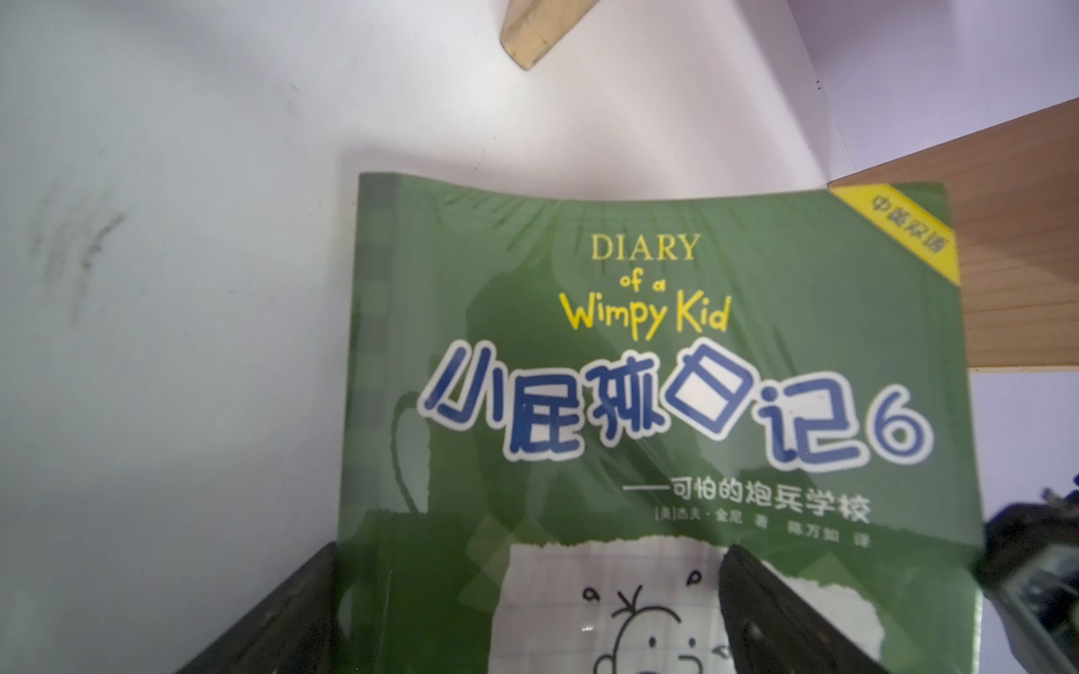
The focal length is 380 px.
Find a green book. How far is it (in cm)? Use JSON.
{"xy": [642, 385], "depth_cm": 9.7}
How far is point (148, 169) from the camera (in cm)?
7.9
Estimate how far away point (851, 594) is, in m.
0.087
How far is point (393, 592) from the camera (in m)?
0.083
